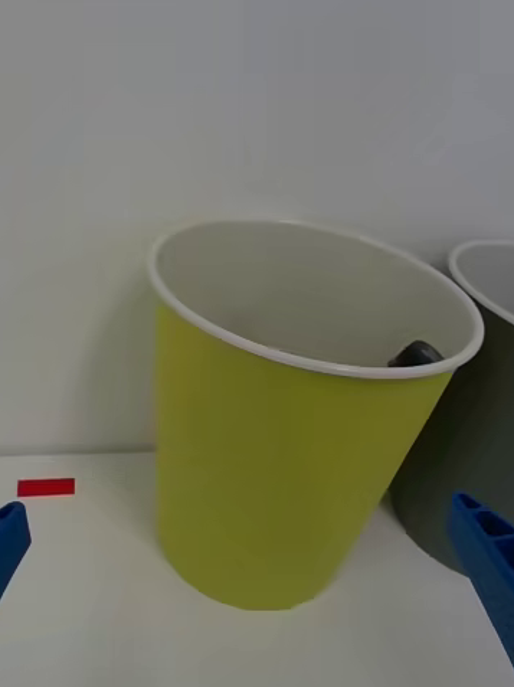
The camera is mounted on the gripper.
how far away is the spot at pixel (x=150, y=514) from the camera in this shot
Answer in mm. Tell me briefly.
Roughly 460mm from the viewpoint.
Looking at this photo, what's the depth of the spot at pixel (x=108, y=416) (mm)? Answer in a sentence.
Its depth is about 483mm.
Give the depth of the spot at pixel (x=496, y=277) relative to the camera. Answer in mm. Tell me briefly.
Approximately 488mm.
